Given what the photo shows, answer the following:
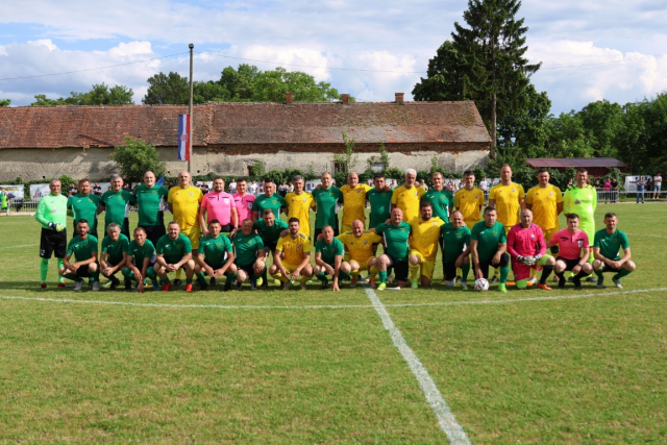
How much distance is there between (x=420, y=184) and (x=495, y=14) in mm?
39122

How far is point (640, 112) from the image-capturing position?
49781 mm

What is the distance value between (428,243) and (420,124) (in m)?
32.9

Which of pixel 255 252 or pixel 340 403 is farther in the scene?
pixel 255 252

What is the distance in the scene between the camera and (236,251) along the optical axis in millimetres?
9305

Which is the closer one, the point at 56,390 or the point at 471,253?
the point at 56,390

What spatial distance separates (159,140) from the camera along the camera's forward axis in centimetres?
3962

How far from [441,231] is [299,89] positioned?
6024cm

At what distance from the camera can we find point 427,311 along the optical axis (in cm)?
748

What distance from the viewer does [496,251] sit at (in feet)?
30.0

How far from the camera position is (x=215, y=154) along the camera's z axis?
132 feet

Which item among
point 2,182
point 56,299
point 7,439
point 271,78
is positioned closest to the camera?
point 7,439

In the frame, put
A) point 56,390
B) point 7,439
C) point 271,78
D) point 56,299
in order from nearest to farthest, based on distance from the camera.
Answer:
point 7,439 → point 56,390 → point 56,299 → point 271,78

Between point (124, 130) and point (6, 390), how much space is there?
3803cm

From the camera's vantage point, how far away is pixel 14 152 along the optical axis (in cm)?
3994

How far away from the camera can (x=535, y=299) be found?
26.8ft

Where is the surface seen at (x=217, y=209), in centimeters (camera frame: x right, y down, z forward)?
(-183, -20, 979)

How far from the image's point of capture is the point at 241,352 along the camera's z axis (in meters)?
5.74

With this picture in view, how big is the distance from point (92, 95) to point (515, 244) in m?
77.8

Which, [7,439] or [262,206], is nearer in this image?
[7,439]

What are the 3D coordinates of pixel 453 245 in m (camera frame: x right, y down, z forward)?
(1.81, 0.34, 9.32)

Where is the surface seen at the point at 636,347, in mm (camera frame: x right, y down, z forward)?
(2809, 1161, 5766)

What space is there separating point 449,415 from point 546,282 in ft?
19.5
